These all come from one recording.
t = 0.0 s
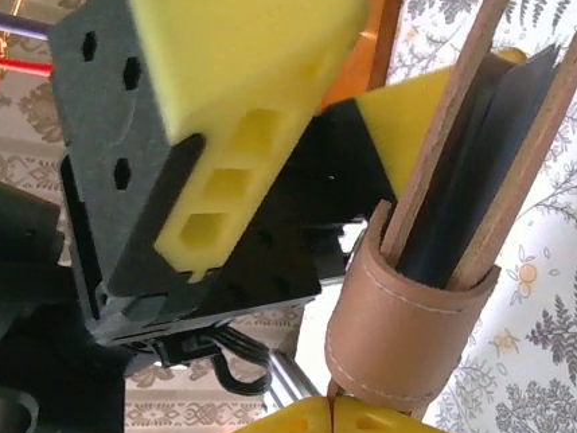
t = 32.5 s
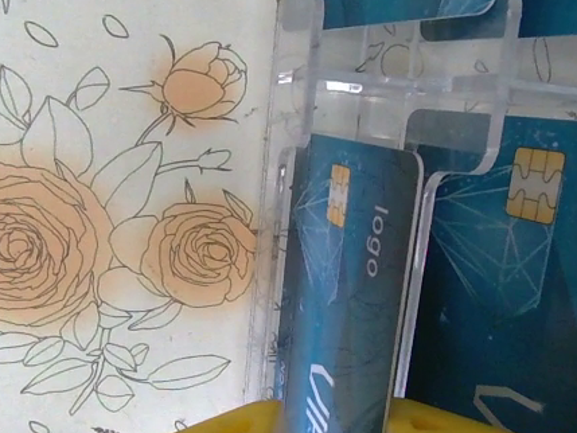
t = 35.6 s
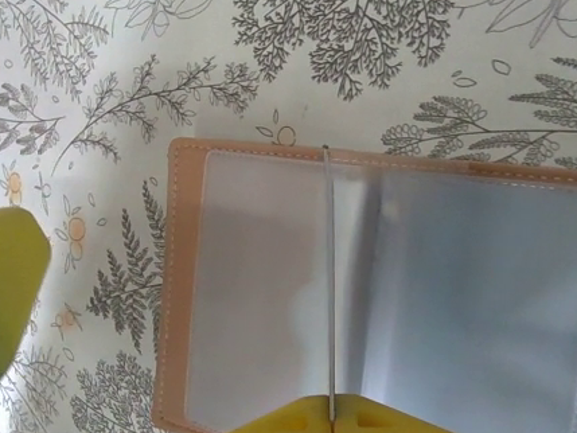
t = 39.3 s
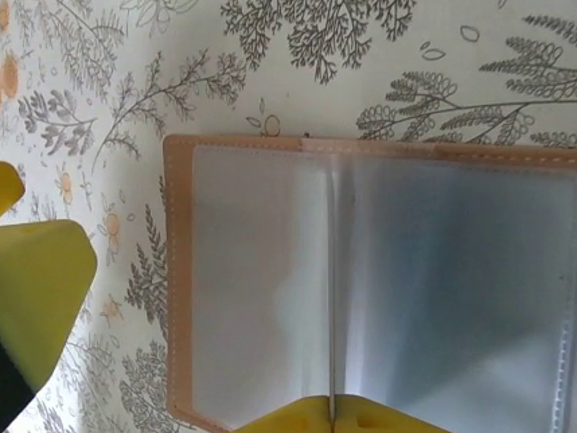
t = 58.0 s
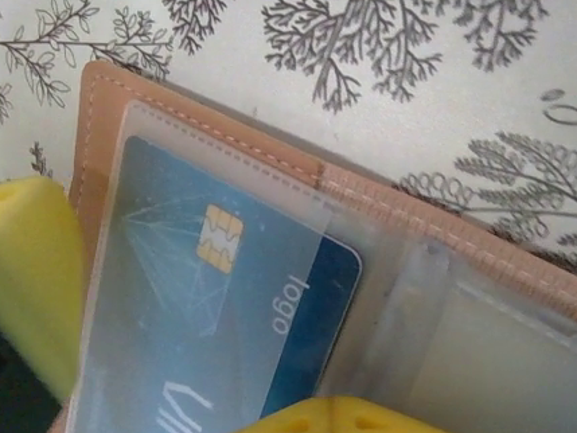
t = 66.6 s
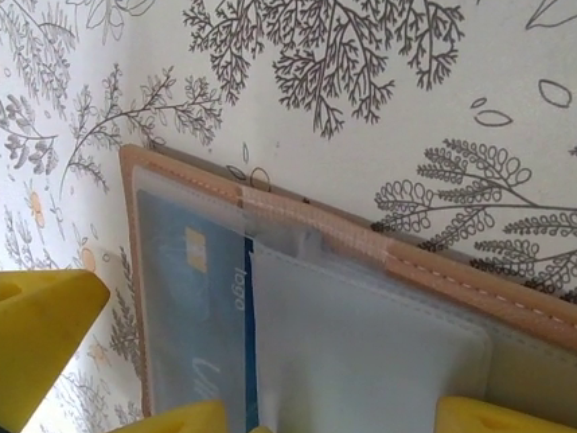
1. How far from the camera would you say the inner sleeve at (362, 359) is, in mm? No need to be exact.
109 millimetres.
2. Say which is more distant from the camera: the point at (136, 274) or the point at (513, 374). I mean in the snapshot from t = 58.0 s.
The point at (136, 274).
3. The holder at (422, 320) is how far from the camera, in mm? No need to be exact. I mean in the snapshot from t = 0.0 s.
75 millimetres.
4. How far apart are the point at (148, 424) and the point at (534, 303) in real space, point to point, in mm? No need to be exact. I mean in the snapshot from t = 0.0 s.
533 millimetres.
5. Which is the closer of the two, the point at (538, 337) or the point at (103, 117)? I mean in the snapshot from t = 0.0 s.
The point at (103, 117).
